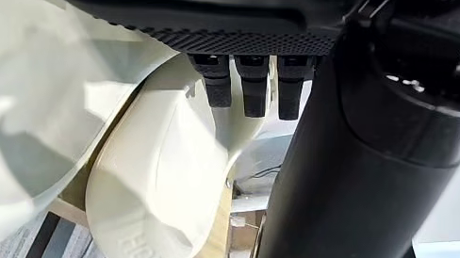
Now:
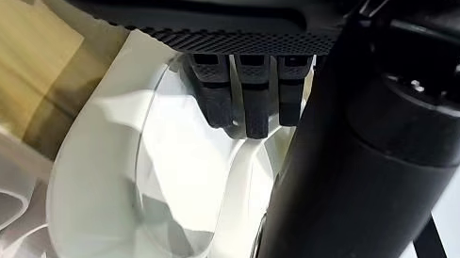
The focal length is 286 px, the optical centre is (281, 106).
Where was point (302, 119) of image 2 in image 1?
on the gripper
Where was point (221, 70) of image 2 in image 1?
on the gripper
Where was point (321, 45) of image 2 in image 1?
on the gripper
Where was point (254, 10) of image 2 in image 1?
on the gripper
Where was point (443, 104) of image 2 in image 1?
on the gripper
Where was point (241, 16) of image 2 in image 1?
on the gripper
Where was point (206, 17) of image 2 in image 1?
on the gripper
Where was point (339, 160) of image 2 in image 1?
on the gripper
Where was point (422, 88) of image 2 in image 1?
on the gripper
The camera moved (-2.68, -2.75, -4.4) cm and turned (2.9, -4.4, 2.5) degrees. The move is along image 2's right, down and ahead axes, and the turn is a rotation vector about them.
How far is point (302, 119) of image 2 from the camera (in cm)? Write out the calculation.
Same point in image 1: it moves with the camera, so can't triangulate
Estimated depth ~ 6.9 cm
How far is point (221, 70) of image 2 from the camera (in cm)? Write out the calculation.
Same point in image 1: it moves with the camera, so can't triangulate
Estimated depth ~ 11.4 cm
